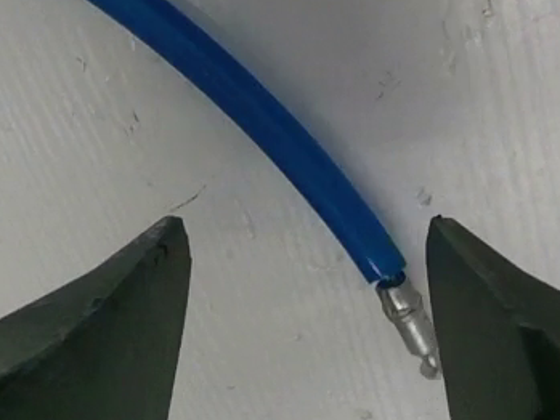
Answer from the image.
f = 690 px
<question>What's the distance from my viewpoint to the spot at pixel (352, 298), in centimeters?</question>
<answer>Somewhere near 20.7 cm.</answer>
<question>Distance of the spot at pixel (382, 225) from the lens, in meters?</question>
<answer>Around 0.193 m.</answer>
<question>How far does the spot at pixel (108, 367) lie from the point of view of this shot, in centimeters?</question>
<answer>Somewhere near 9.3 cm.</answer>
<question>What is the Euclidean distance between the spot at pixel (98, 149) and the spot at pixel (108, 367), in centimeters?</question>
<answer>~11.2 cm</answer>
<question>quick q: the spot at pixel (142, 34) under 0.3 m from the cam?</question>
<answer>yes</answer>
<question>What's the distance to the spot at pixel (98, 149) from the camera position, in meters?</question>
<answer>About 0.194 m.</answer>
